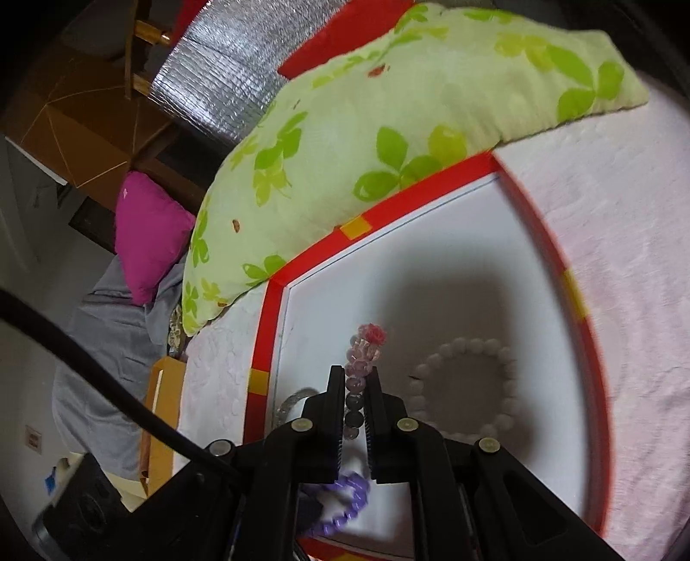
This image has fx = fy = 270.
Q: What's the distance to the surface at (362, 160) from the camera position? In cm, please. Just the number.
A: 21.6
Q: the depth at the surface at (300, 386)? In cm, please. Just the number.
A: 22.7
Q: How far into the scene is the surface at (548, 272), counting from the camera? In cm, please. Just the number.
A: 12.3
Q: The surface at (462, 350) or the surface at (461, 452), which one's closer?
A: surface at (461, 452)
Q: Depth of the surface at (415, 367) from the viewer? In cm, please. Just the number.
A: 16.1
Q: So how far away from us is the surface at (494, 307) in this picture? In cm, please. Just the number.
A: 14.1
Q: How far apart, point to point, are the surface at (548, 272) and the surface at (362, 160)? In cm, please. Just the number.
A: 18.1
